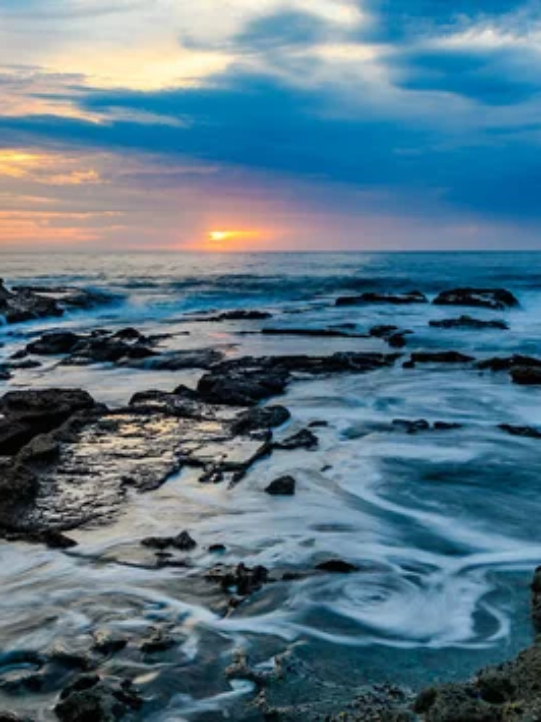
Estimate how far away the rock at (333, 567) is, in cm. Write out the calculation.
Edges: (314, 566), (359, 568)
Physical span ≈ 34.3 cm
Span in the image = √((359 − 314)² + (568 − 566)²) = 45 px
Focal length ≈ 750 px
Distance = focal length × physical span ÷ span in the image = 750 × 34.3 ÷ 45 = 571.7 cm
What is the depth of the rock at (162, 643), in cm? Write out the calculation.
Edges: (139, 650), (174, 635)
Physical span ≈ 23.1 cm
Span in the image = √((174 − 139)² + (650 − 635)²) = 38 px
Distance = focal length × physical span ÷ span in the image = 750 × 23.1 ÷ 38 = 455.9 cm
